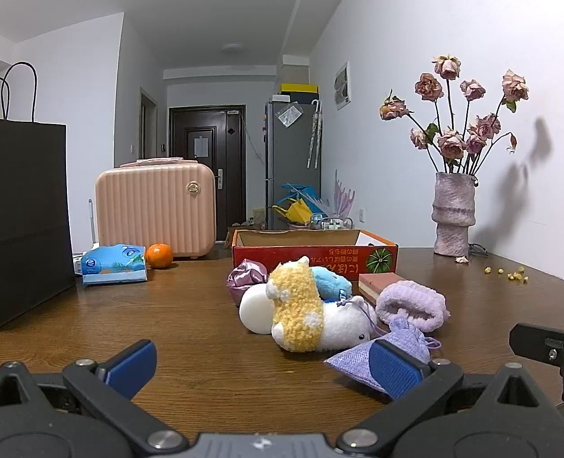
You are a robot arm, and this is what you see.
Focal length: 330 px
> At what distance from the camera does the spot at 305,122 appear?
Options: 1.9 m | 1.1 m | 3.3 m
3.3 m
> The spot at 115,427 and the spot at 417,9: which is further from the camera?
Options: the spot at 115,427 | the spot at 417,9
the spot at 417,9
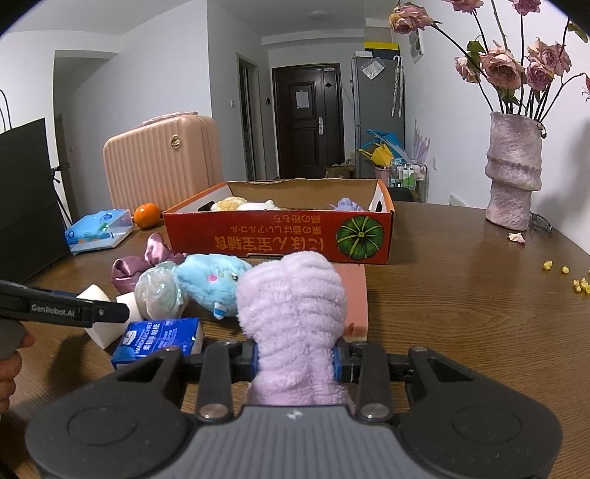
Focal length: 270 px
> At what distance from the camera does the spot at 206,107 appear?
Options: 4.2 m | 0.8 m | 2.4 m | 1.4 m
2.4 m
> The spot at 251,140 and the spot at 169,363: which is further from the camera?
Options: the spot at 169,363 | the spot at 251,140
the spot at 251,140
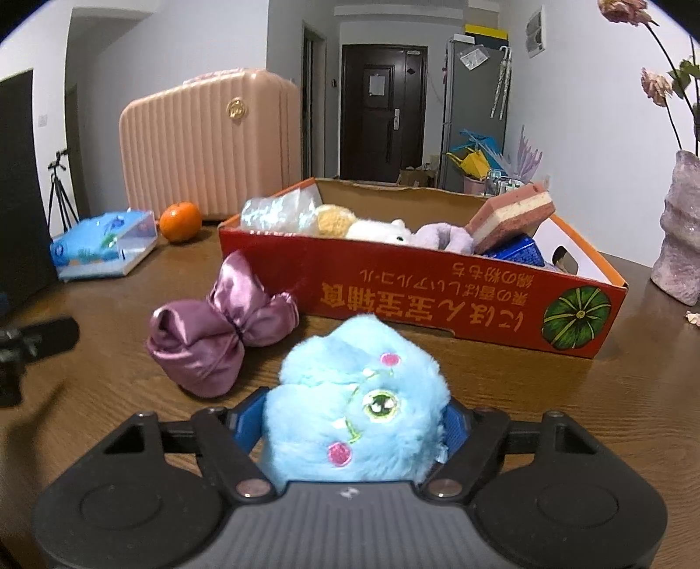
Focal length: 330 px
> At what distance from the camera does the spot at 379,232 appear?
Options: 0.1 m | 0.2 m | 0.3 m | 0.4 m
0.3 m
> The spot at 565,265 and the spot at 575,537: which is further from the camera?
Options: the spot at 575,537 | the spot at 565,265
the spot at 565,265
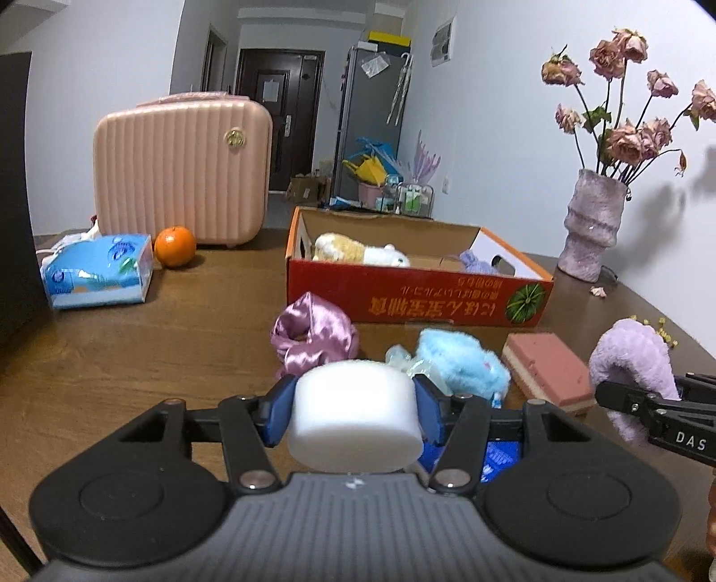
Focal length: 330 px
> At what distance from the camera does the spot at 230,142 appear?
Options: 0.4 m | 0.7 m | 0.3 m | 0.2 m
0.4 m
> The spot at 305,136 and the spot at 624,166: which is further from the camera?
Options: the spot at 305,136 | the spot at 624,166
the spot at 305,136
